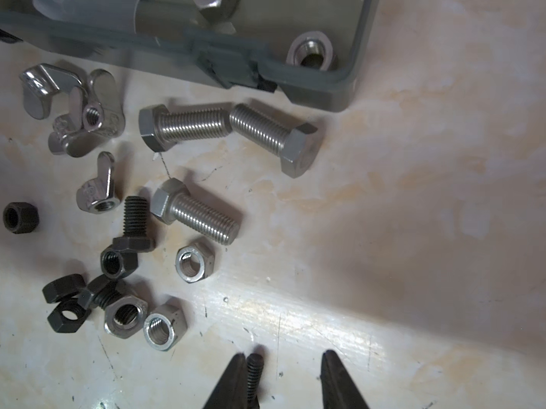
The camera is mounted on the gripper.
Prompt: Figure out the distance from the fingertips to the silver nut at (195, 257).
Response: 10.2 centimeters

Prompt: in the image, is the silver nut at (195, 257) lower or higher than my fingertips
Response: higher

